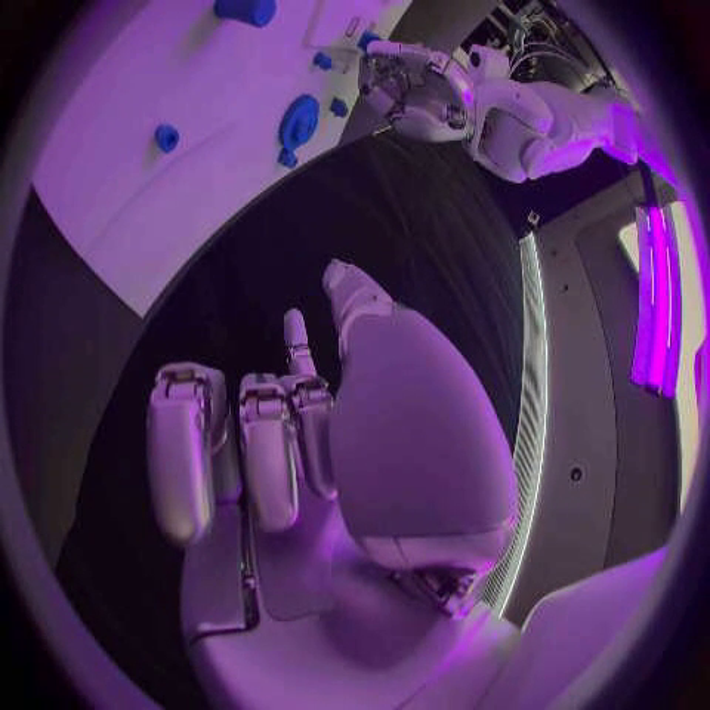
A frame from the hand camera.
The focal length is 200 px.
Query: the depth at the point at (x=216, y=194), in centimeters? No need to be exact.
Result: 16
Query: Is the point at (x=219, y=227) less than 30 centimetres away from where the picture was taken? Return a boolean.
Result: true
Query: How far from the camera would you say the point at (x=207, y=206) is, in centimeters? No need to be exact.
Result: 16
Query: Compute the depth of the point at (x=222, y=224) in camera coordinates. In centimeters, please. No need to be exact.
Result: 20
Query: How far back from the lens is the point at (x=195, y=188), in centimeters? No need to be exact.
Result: 13
